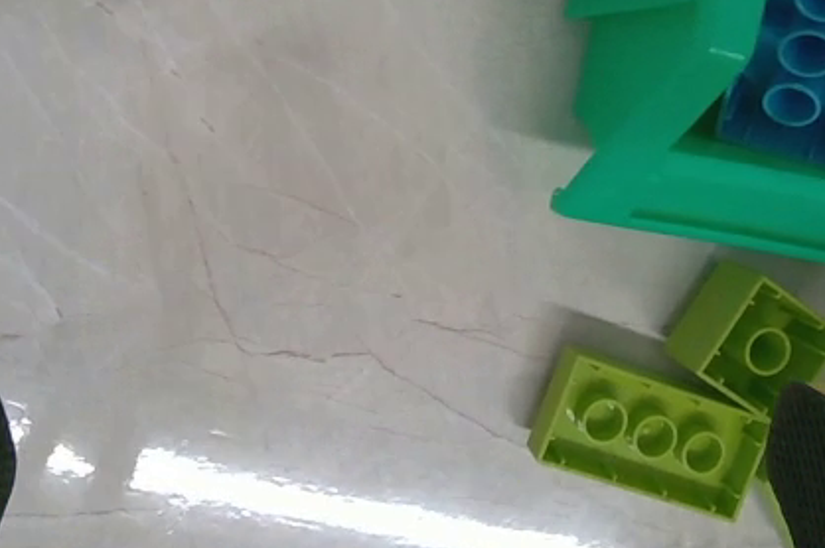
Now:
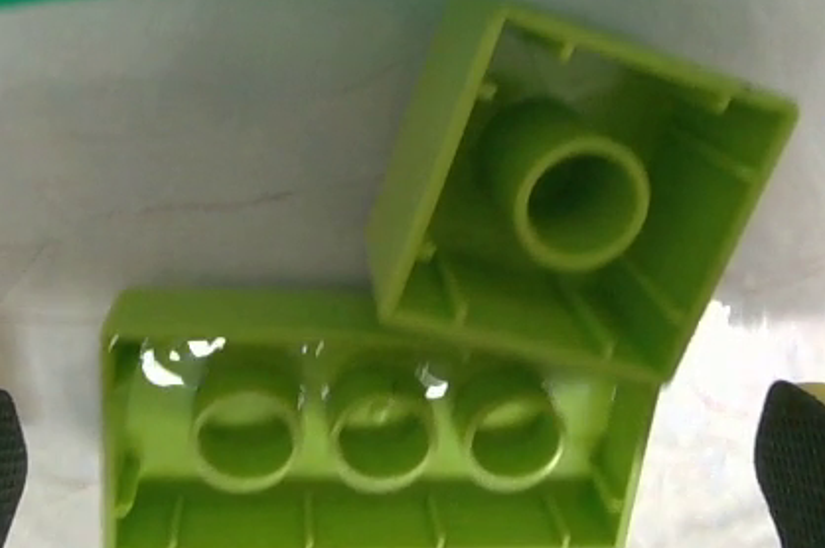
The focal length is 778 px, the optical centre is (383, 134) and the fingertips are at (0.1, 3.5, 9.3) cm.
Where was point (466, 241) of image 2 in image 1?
[728, 354]
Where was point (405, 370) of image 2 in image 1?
[662, 410]
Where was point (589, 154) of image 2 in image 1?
[773, 333]
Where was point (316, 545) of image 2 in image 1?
[618, 478]
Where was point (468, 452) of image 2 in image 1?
[683, 456]
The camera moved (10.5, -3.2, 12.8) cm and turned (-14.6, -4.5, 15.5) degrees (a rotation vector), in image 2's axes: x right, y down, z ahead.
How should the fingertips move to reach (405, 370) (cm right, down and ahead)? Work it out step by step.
In image 1: (662, 410)
Lens distortion: small
Without the rotation = (662, 410) rotated by (14.6, 4.5, -15.5) degrees = (756, 119)
Shift in x = 756 - 405 = 351 px
Pixels from centre = 756 - 383 = 373 px
Depth = (focal length * move right - pixels from centre * move ahead) / shift = (778 * 10.5 - 373 * 12.8) / 351 = (8169 - 4774.4) / 351 = 3394.6 / 351 = 9.7 cm
Right of the camera = (x - centre x) * depth / focal length = (405 - 383) * 9.7 / 778 = 0.3 cm
Down from the camera = (y - centre y) * depth / focal length = (370 - 134) * 9.7 / 778 = 2.9 cm
From the fingertips = (right, down, depth) - fingertips = (0.3, 2.9, 9.7) - (0.1, 3.5, 9.3) = (0.2, -0.6, 0.4) cm
Between the fingers? maybe
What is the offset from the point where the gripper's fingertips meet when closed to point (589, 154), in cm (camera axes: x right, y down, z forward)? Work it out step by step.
In image 1: (773, 333)
Lens distortion: small
Without the rotation = (773, 333) rotated by (14.6, 4.5, -15.5) degrees = (860, 15)
Shift in x = 860 - 589 = 271 px
Pixels from centre = 860 - 383 = 477 px
Depth = (focal length * move right - pixels from centre * move ahead) / shift = (778 * 10.5 - 477 * 12.8) / 271 = (8169 - 6105.6) / 271 = 2063.4 / 271 = 7.6 cm
Right of the camera = (x - centre x) * depth / focal length = (589 - 383) * 7.6 / 778 = 2.0 cm
Down from the camera = (y - centre y) * depth / focal length = (154 - 134) * 7.6 / 778 = 0.2 cm
From the fingertips = (right, down, depth) - fingertips = (2.0, 0.2, 7.6) - (0.1, 3.5, 9.3) = (1.9, -3.3, -1.7) cm
Between the fingers? no
